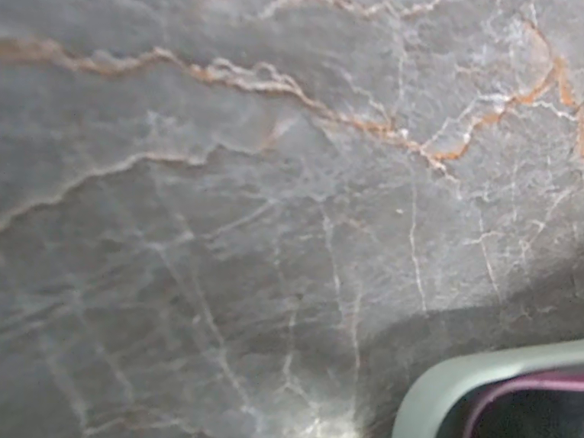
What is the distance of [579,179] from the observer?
107mm

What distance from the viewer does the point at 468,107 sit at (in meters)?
0.097

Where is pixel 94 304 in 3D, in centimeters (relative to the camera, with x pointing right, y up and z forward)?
(-2.5, -1.1, 8.2)

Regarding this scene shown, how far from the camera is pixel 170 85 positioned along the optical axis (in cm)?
8.2

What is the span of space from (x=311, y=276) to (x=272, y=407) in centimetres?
2.1

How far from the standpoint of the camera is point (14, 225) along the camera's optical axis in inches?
3.10

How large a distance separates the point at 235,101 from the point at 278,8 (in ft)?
0.050

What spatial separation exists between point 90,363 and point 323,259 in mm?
35

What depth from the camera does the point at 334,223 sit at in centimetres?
9.0

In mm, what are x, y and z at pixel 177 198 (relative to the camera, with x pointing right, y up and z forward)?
(-15, 3, 84)

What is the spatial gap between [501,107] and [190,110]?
5.9cm

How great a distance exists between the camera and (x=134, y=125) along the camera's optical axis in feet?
0.267

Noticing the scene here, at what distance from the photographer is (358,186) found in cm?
9.1

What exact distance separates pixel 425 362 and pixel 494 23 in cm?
6.5

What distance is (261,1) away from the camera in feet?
0.278

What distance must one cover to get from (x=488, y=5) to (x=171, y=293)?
0.248 feet

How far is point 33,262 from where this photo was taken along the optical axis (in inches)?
3.13

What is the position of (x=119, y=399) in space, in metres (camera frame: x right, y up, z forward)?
(-0.023, -0.024, 0.083)
